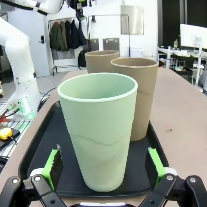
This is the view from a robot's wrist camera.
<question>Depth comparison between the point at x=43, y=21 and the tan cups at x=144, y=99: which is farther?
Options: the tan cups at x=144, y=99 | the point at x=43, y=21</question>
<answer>the point at x=43, y=21</answer>
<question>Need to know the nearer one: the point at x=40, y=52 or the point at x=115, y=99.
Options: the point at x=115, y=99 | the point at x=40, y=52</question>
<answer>the point at x=115, y=99</answer>
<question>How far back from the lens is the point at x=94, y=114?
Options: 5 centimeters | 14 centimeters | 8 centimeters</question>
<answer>14 centimeters</answer>
